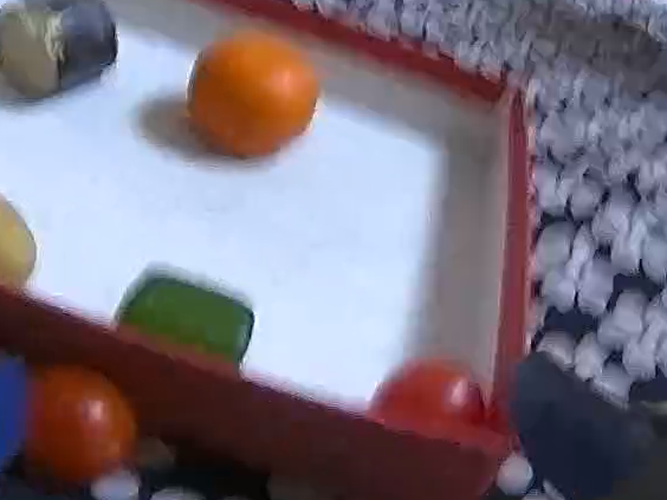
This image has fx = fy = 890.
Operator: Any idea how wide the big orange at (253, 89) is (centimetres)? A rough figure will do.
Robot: 4cm
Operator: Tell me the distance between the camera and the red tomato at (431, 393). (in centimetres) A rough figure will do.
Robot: 20cm
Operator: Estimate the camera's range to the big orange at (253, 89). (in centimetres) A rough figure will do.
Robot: 29cm
